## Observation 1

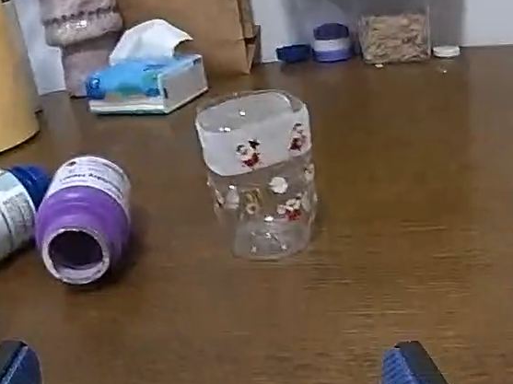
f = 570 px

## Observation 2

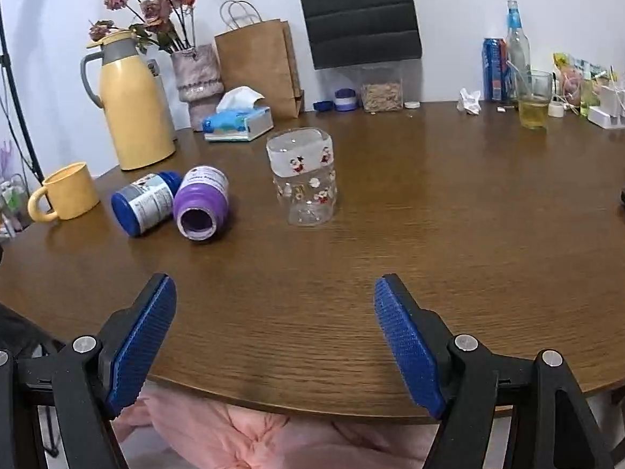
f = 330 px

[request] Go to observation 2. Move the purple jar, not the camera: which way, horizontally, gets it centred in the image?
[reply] Right.
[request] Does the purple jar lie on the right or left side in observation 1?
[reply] Left.
